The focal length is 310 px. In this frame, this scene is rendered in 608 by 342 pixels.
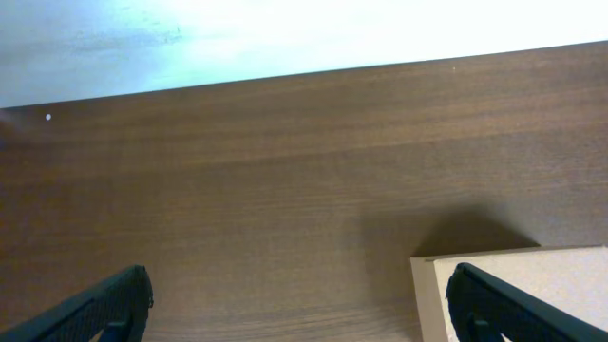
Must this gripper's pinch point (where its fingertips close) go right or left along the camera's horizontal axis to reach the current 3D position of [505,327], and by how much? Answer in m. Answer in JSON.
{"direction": "right", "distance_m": 0.047}

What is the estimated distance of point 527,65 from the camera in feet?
1.71

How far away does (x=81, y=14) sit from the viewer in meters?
0.38

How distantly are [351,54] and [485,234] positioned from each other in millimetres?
346

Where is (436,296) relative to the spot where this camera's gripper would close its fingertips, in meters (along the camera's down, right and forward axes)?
(0.111, 0.153, 0.259)

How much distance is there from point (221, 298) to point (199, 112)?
307mm

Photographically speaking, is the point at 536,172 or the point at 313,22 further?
the point at 536,172

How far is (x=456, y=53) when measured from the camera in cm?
52.2

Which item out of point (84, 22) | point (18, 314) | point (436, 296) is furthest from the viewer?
point (18, 314)

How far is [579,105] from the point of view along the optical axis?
19.59 inches

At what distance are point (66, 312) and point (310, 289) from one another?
41.3cm

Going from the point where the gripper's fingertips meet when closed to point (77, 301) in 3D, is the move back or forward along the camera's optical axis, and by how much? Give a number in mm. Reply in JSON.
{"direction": "back", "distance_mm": 26}

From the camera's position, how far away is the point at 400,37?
472 mm

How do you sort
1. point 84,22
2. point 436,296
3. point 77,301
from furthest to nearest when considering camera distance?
point 84,22 → point 436,296 → point 77,301

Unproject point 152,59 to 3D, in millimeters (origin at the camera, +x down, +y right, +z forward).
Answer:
(-173, -235, 473)

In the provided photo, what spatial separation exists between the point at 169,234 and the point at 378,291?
329mm

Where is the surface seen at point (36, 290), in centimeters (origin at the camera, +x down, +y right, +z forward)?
(18.3, -41.4, 47.1)

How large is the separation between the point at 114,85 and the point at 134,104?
0.142 ft

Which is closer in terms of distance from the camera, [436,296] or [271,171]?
[436,296]

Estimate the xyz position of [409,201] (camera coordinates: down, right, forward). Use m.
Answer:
(0.046, 0.161, 0.474)

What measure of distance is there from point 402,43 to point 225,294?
0.47 metres

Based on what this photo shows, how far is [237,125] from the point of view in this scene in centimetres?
52.4

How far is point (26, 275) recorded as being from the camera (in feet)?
1.57

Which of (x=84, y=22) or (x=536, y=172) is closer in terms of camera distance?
(x=84, y=22)

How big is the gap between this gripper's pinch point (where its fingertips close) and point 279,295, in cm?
38.4

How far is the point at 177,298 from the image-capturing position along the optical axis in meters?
0.46

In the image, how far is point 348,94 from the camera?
527 millimetres
